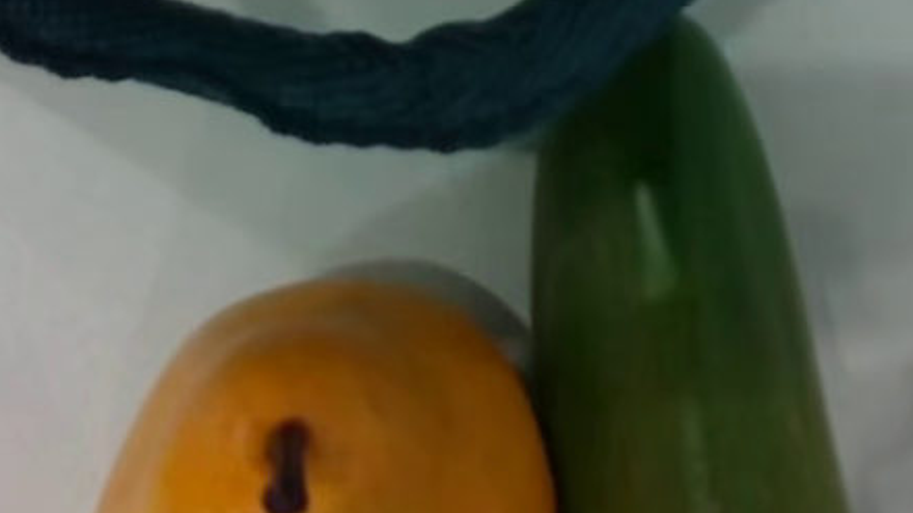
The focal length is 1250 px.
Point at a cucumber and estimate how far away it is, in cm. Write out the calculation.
Pixel: (687, 333)
Edge pixels: (532, 363), (804, 305)
Apparent size = √((804 − 532)² + (363 − 305)²) = 278 px
Physical size ≈ 4.6 cm
Depth = focal length × physical size ÷ apparent size = 1250 × 4.6 ÷ 278 = 20.7 cm
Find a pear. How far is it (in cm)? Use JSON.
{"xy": [324, 449], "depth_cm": 15.5}
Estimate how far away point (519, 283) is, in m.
0.252
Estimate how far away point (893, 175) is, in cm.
25.0
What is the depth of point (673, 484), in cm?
19.2
